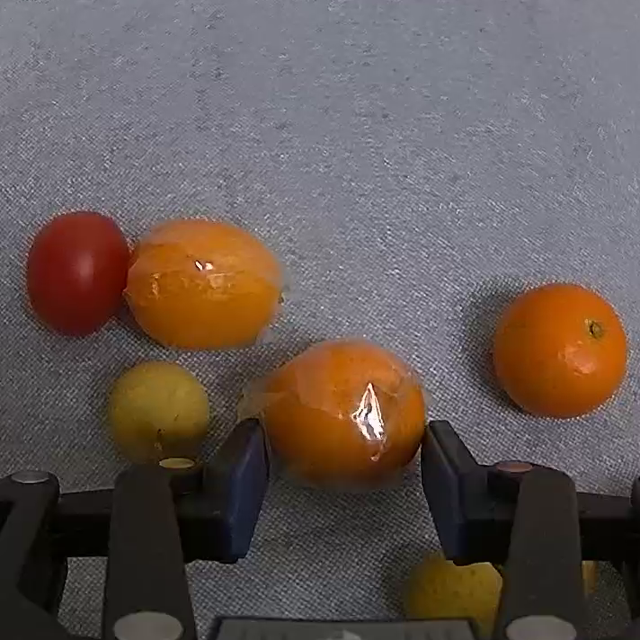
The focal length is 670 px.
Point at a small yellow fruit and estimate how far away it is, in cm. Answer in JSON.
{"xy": [159, 409], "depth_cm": 15.7}
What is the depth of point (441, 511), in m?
0.112
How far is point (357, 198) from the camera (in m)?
0.211
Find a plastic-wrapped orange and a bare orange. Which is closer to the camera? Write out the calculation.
Plastic-wrapped orange: pixel (344, 413), depth ≈ 13.9 cm
Bare orange: pixel (558, 348), depth ≈ 17.3 cm
Depths: 13.9 < 17.3
Closer: plastic-wrapped orange
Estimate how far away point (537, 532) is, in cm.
8.1
